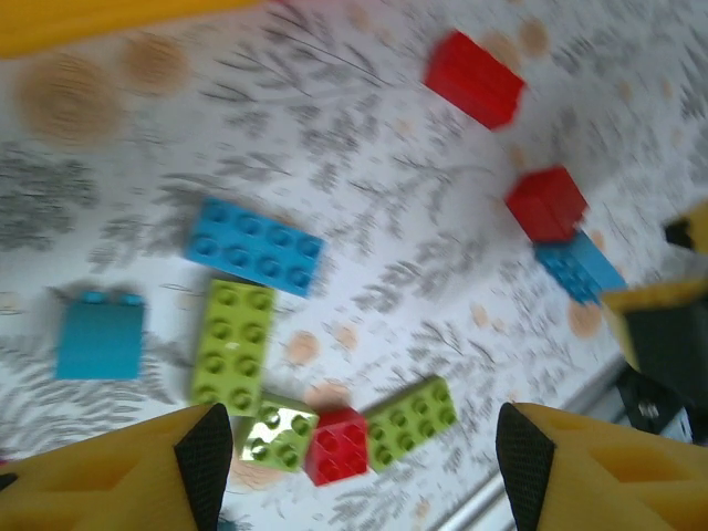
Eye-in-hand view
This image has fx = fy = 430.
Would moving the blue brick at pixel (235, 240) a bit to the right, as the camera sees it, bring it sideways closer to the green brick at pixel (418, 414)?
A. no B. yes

B

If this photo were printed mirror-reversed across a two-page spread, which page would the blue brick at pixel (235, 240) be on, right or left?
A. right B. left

A

